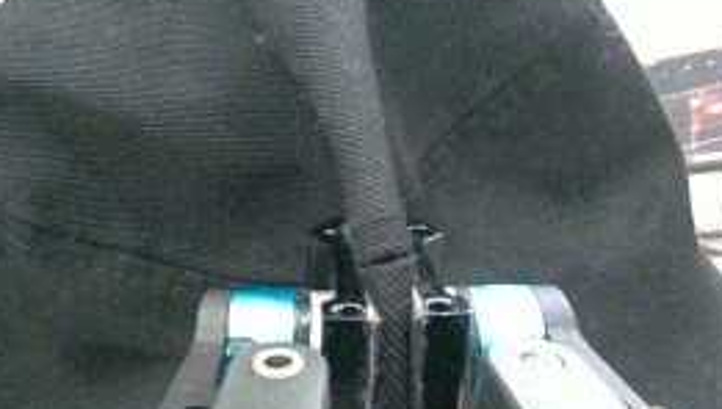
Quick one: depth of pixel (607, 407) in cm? 6.8 cm
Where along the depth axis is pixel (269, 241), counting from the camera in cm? 14.5 cm
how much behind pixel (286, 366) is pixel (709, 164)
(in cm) 147.5 cm
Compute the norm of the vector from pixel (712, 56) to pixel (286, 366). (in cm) 172.7 cm
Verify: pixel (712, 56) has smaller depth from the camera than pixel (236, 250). no
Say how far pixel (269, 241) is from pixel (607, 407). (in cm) 9.3 cm
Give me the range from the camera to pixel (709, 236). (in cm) 148.1 cm
